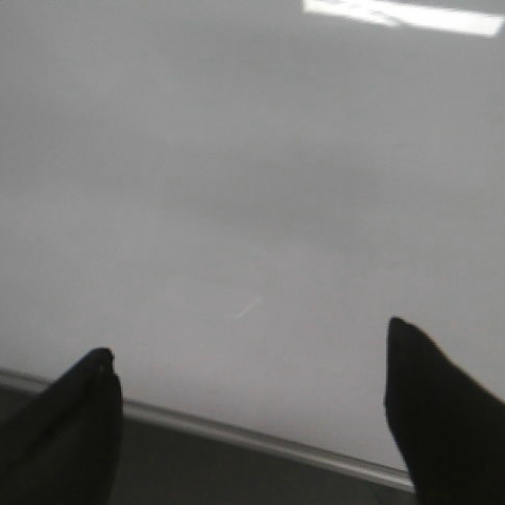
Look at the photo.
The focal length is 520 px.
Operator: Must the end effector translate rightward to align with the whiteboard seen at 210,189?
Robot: no
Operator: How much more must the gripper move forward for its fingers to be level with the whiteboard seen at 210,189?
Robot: Around 23.3 centimetres forward.
